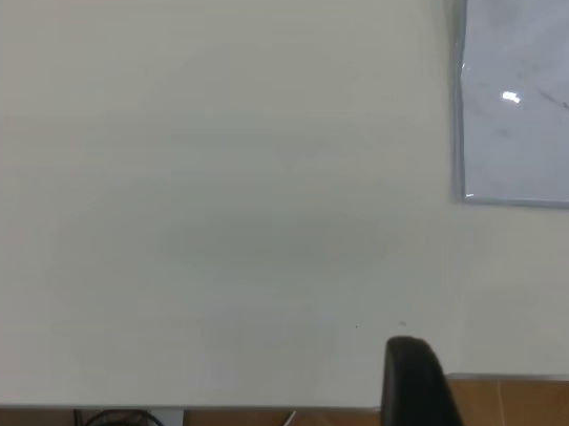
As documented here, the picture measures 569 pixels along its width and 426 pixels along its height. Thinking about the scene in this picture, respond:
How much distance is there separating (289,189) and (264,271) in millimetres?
73

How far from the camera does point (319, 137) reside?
53.8cm

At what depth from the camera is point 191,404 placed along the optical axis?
444mm

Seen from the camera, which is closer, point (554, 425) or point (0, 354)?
point (0, 354)

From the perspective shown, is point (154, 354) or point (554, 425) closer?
point (154, 354)

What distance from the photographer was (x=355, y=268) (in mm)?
491

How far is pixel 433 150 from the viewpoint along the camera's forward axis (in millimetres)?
537

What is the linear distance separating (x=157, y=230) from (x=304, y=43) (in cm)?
21.6

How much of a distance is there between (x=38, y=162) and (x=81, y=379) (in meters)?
0.181

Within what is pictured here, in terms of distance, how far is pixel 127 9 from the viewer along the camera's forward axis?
1.926ft

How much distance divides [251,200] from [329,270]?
84 mm

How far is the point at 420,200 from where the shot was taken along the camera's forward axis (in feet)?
1.696

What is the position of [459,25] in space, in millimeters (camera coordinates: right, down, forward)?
(157, -168, 590)

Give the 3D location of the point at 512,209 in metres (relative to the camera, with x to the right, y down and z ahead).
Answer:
(0.181, -0.003, 0.516)

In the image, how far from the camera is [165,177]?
518mm

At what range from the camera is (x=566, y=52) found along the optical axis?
57.9 centimetres

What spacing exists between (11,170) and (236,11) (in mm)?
241

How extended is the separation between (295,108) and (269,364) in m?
0.219

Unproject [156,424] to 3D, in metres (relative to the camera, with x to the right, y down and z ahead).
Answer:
(-0.231, 0.385, 1.159)

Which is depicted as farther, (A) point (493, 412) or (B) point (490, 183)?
(A) point (493, 412)

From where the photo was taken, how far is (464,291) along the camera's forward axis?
0.486 m
